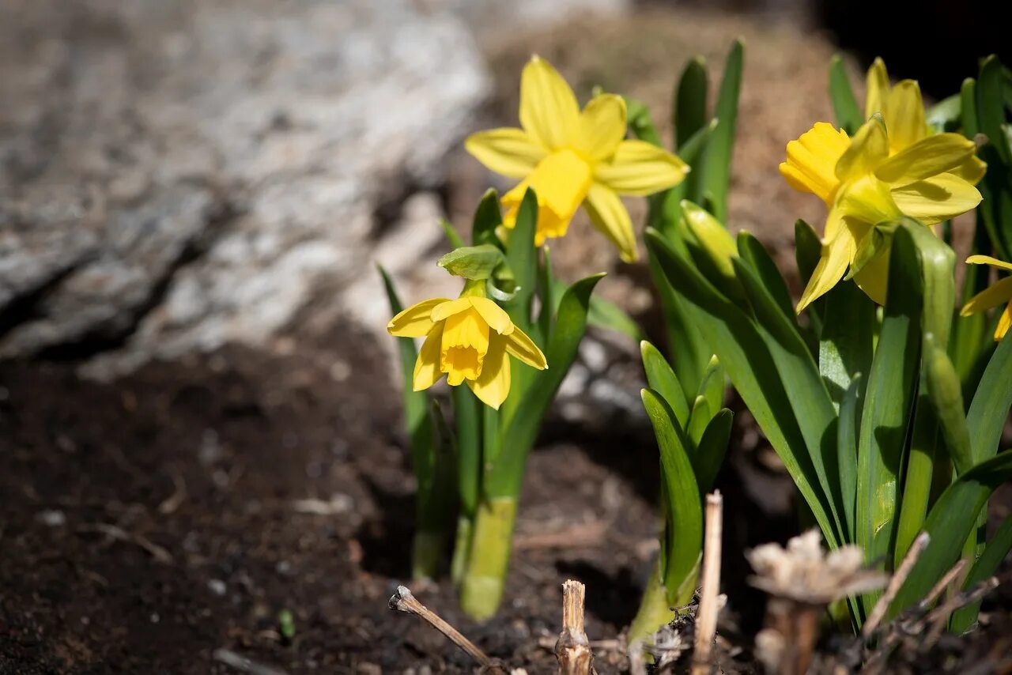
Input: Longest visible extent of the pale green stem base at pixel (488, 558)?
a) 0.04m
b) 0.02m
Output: a) 0.04m
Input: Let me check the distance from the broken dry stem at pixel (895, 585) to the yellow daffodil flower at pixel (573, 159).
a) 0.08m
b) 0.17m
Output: b) 0.17m
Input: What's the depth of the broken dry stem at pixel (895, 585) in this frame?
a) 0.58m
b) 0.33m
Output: b) 0.33m
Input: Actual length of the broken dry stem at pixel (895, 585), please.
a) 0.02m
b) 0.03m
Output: b) 0.03m
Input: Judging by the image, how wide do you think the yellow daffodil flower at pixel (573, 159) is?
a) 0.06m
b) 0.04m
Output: a) 0.06m
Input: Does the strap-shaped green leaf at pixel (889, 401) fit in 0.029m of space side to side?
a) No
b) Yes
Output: b) Yes
